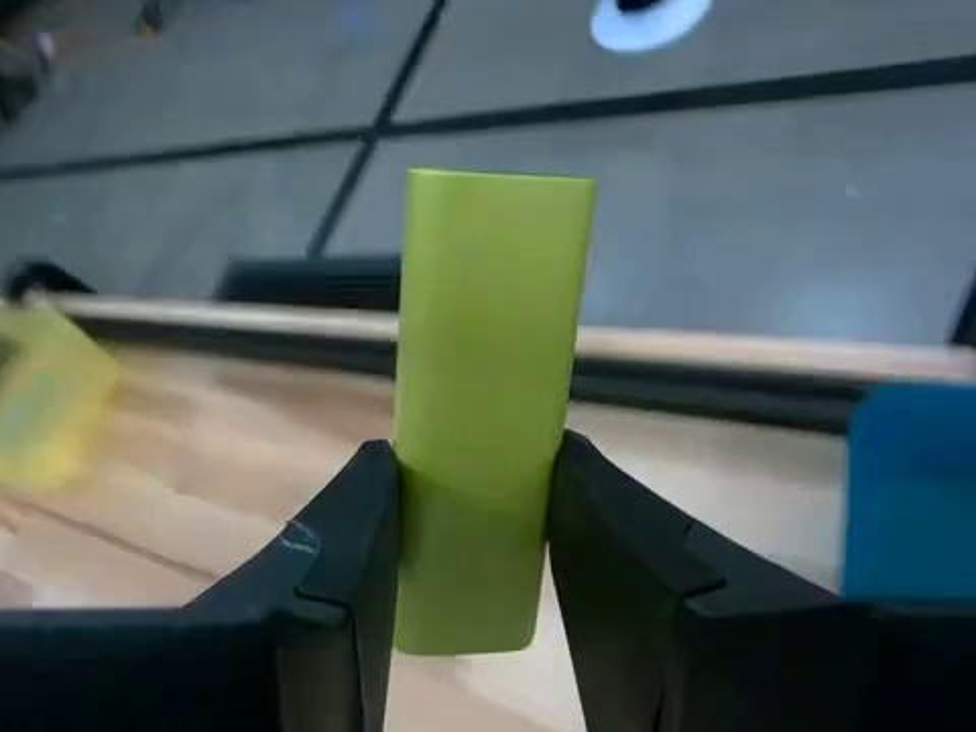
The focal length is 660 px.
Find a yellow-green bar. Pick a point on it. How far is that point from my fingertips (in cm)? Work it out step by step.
Where the fingertips would meet: at (484, 475), depth ≈ 10.9 cm
Yellow-green bar: at (497, 226), depth ≈ 8.7 cm
Forward = object depth - fingertip depth = 8.7 - 10.9 = -2.2 cm
Right of the fingertips ≈ 0.0 cm
Down from the fingertips ≈ -3.6 cm
Total distance = sqrt(forward^2 + right^2 + down^2) = sqrt((-2.2)^2 + 0.0^2 + (-3.6)^2) = 4.2 cm
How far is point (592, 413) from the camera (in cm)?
31.9
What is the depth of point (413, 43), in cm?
216.6
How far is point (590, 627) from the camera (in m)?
0.082
